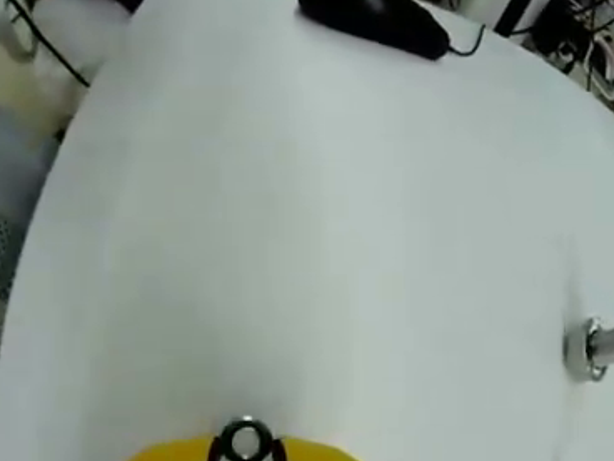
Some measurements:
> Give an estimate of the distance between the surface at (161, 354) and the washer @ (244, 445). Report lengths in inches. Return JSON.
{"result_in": 1.8}
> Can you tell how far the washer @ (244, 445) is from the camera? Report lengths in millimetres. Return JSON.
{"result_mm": 107}
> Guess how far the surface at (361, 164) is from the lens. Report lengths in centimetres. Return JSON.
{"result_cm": 17.0}
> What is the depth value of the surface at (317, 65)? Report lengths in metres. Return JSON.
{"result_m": 0.197}
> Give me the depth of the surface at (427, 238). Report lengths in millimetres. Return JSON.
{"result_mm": 160}
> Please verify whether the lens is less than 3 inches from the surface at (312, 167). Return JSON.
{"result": false}
